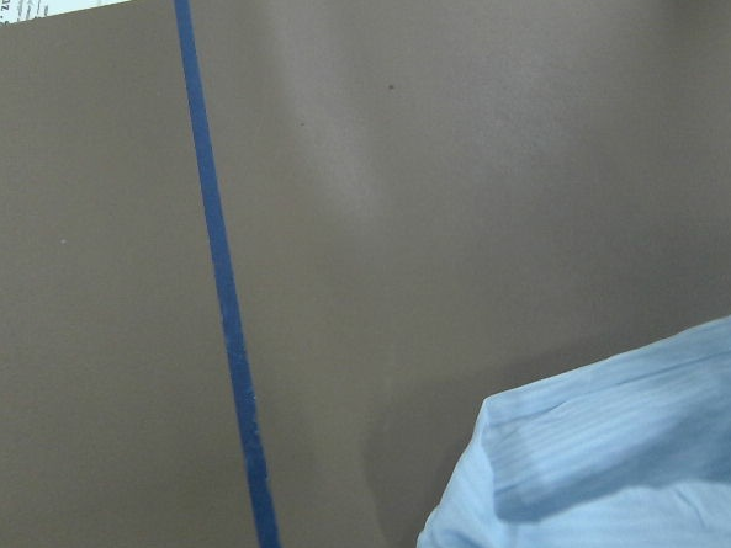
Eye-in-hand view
estimated depth of the spot at (228, 292) ... 31.2 centimetres
depth of the spot at (554, 368) ... 29.0 centimetres
which farther the spot at (432, 505) vs the spot at (74, 237) ... The spot at (74, 237)
